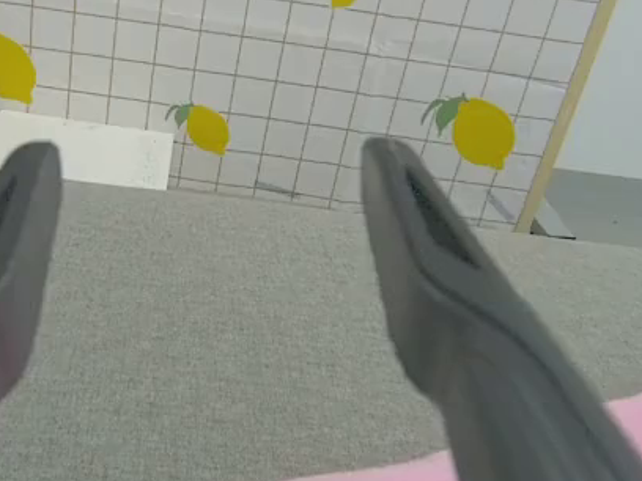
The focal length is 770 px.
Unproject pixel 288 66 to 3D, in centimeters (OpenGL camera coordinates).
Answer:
(-3.6, 20.5, -90.5)

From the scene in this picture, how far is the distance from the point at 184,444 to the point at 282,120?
68.8 cm

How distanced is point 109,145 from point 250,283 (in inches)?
22.27

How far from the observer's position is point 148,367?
318 millimetres

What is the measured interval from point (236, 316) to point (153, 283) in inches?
1.69

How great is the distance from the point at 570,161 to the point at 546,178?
0.214 meters

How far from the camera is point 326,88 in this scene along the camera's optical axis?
0.927m

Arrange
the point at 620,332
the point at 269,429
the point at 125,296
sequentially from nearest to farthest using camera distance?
the point at 269,429 < the point at 125,296 < the point at 620,332

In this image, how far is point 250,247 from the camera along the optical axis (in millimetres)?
408

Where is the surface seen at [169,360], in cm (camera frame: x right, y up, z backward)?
(-6.2, -4.9, -32.3)

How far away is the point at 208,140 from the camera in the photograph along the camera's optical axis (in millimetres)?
951

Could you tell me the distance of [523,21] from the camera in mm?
904

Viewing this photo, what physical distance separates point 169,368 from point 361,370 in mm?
81

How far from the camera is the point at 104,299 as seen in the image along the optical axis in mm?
347

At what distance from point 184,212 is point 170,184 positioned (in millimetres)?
567

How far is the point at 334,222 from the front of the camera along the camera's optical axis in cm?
44.5

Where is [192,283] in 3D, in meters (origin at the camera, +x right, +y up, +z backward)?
(-0.061, -0.020, -0.371)

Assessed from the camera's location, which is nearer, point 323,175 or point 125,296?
point 125,296

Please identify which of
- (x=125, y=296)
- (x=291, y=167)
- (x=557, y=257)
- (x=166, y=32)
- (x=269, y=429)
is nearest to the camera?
(x=269, y=429)

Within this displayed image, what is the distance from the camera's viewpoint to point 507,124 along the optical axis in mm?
979

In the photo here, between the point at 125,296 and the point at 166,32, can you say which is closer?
the point at 125,296

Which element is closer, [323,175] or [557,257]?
[557,257]

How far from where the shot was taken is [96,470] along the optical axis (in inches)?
10.72
